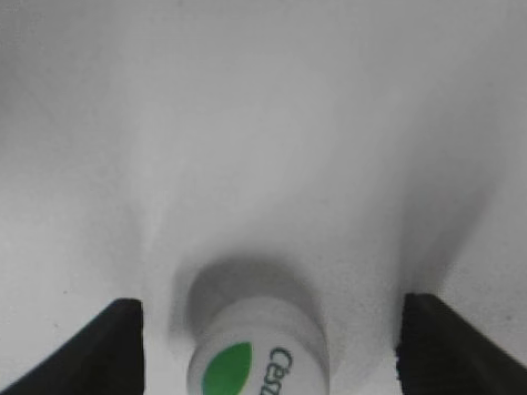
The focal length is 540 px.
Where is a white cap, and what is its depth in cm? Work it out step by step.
Pixel: (257, 374)
Endpoints: (189, 373), (327, 373)
Apparent span = 327 - 189 = 138 px
True span ~ 2.9 cm
Distance = focal length * true span / apparent span = 540 * 2.9 / 138 = 11.3 cm
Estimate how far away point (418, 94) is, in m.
0.10
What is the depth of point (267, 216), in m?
0.12
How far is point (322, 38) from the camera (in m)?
0.10
